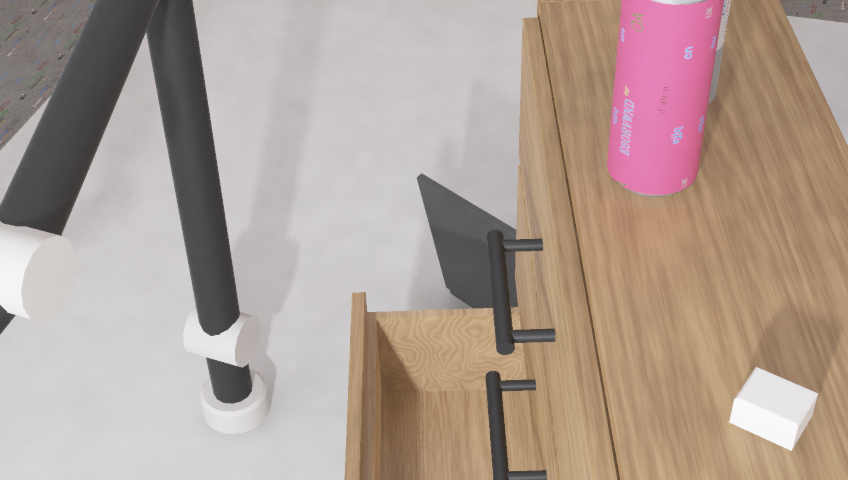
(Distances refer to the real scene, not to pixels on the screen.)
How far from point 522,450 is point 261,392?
332 millimetres

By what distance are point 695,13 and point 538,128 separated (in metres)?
0.18

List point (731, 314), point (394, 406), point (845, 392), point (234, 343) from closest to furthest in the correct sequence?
point (845, 392)
point (731, 314)
point (394, 406)
point (234, 343)

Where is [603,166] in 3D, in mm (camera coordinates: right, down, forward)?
(108, -44, 725)

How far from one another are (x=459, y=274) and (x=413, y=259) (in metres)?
0.12

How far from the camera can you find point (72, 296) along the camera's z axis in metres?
1.45

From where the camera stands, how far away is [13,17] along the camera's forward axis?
10.894 ft

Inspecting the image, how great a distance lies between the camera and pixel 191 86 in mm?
1023

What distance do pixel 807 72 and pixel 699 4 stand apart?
0.21 m

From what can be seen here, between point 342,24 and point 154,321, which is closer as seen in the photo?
point 154,321

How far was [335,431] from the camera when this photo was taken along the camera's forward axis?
1.28m

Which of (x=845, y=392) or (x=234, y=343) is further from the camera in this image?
(x=234, y=343)

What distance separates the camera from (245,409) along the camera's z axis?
1261 millimetres

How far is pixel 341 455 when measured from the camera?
1.25 meters

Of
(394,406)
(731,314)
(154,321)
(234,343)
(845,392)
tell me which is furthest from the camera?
(154,321)

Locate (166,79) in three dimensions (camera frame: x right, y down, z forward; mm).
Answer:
(-216, -135, 1014)

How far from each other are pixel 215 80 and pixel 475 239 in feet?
2.20

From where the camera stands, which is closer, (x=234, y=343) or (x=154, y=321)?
(x=234, y=343)

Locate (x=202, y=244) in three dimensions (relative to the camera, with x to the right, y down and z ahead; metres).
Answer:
(-0.206, 0.004, 1.126)

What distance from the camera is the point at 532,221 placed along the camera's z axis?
849 millimetres

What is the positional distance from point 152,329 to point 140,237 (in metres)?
0.17

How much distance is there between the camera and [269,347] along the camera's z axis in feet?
4.51

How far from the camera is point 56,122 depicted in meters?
0.80
